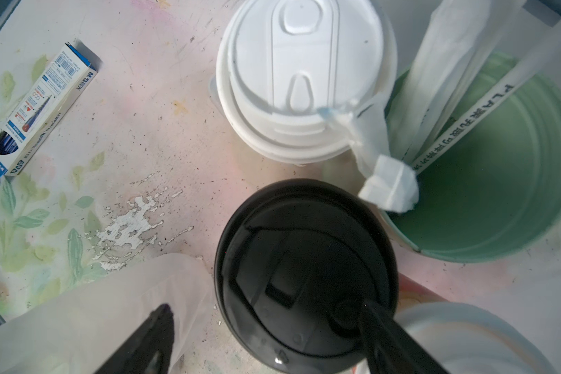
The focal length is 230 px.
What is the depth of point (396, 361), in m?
0.069
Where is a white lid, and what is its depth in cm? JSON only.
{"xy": [304, 37], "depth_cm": 10.6}
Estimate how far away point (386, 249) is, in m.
0.107
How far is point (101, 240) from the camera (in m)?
0.312
